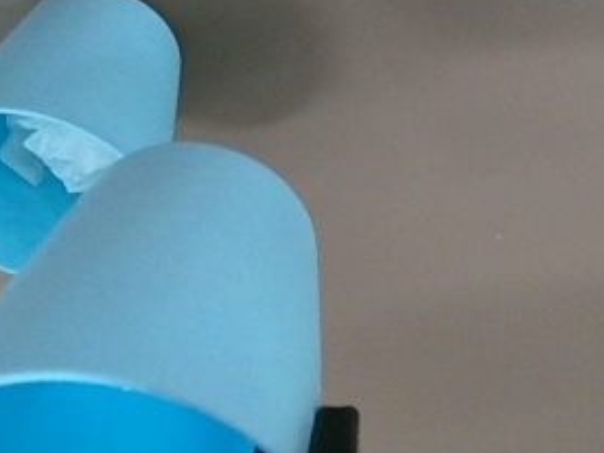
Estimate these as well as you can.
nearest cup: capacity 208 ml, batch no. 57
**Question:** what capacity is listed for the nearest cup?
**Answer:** 208 ml

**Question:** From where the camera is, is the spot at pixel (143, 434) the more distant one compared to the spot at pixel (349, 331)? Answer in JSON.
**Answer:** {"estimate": false}

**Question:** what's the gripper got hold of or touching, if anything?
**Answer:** a blue cup

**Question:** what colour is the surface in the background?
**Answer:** It's a brownish grey.

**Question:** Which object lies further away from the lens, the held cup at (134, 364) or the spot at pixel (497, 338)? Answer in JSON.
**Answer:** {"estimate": "spot at pixel (497, 338)"}

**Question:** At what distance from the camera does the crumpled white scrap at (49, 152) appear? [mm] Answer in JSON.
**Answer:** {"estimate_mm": 287}

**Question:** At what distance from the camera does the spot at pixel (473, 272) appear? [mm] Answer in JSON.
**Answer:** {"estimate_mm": 401}

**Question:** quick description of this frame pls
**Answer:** Two cups lie tilted over a plain brownish-grey surface, the upper-left one with crumpled tissue-like material inside, and a small black gripper part shows at the bottom edge.

